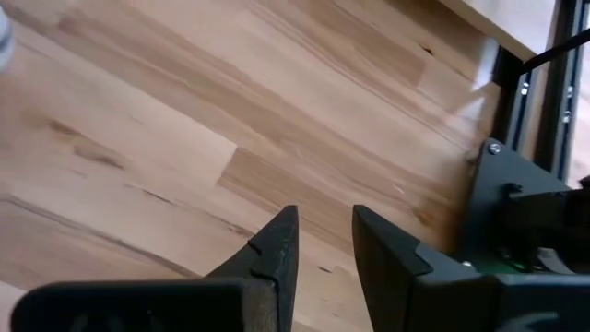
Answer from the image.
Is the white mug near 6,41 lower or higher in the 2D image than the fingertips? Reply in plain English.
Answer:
In the 2D image, the white mug near 6,41 appears higher than the fingertips.
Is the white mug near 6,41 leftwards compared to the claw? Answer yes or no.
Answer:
yes
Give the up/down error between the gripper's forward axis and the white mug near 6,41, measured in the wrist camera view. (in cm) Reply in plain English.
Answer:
About 6.4 centimeters up.
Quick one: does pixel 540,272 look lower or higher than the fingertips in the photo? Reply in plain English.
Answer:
In the photo, pixel 540,272 appears lower than the fingertips.
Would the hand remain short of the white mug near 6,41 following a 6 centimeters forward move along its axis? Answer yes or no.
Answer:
yes
